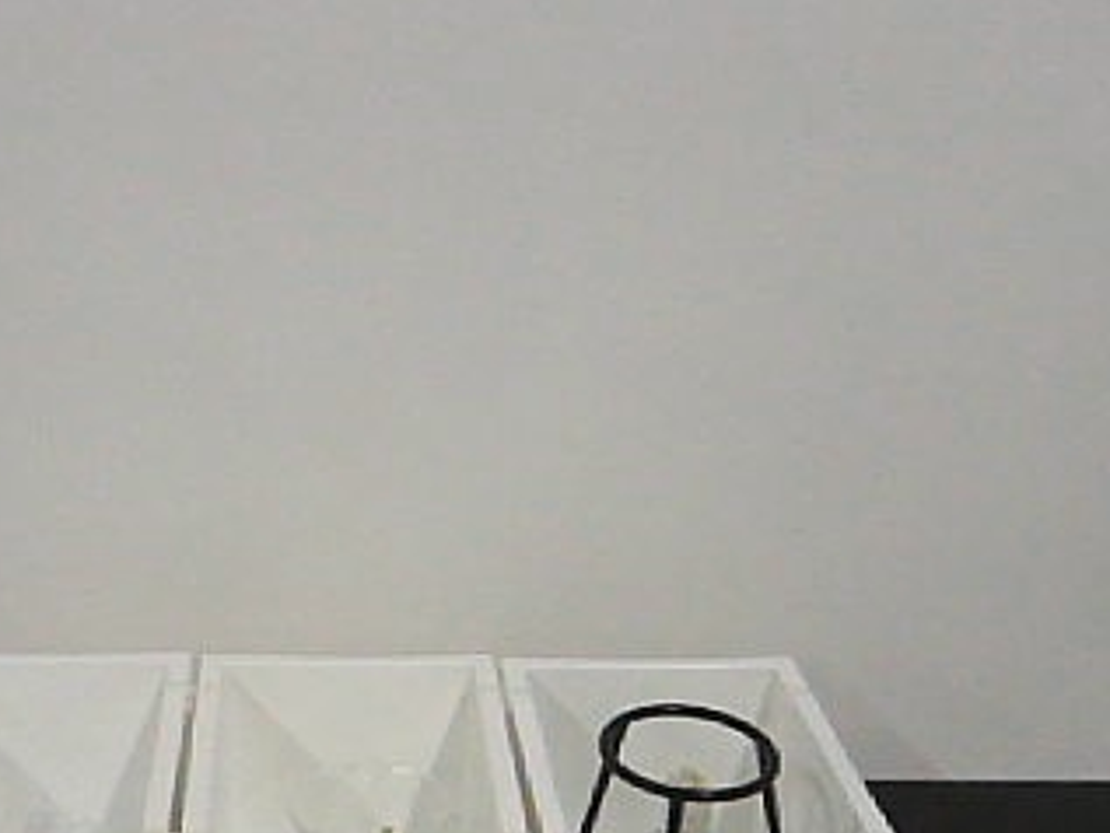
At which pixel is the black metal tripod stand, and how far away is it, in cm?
(611, 747), 89.8 cm
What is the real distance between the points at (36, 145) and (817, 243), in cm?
39.7
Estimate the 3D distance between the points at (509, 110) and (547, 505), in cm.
21.0
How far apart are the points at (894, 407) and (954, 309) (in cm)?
5.8
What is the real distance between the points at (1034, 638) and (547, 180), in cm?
38.8
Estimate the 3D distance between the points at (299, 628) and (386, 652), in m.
0.051
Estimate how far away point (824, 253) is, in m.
0.879
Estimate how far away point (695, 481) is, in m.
0.927
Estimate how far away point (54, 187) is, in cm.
86.0
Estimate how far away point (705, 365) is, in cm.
90.0
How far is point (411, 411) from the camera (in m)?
0.915
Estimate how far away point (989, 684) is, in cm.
98.7
